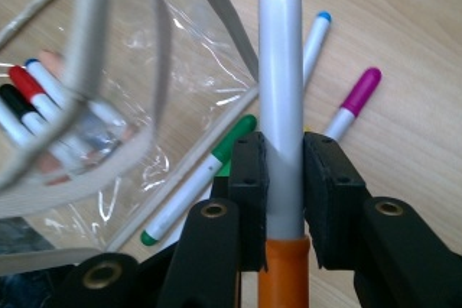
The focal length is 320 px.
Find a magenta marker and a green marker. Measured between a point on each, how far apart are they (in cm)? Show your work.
Magenta marker: pixel (348, 113), depth ≈ 25.8 cm
Green marker: pixel (179, 203), depth ≈ 25.0 cm
Gap across the image ≈ 15.5 cm
Depth gap = 25.8 − 25.0 = 0.8 cm
Distance = √(gap across the image² + depth gap²) = √(15.5² + 0.8²) = 15.5 cm
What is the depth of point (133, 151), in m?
0.28
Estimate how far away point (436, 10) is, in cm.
28.8
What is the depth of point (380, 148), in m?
0.26
